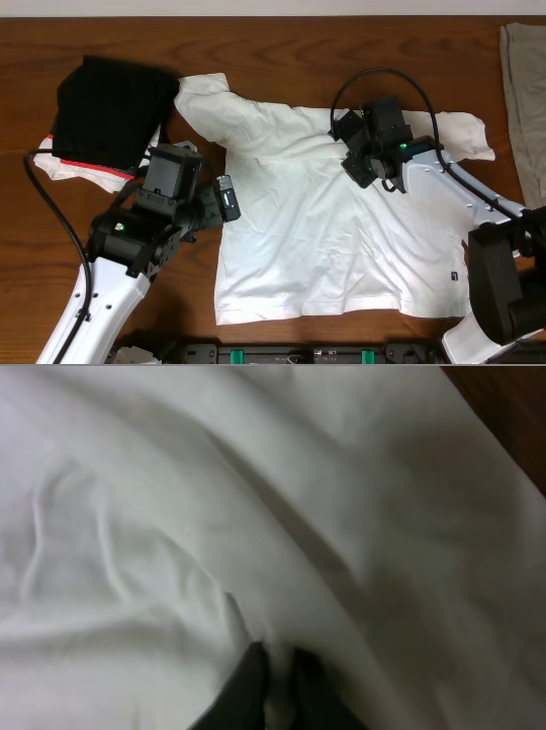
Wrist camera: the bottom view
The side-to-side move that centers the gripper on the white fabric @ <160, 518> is 45 millimeters left.
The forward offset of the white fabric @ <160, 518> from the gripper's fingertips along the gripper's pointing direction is 46 millimeters.
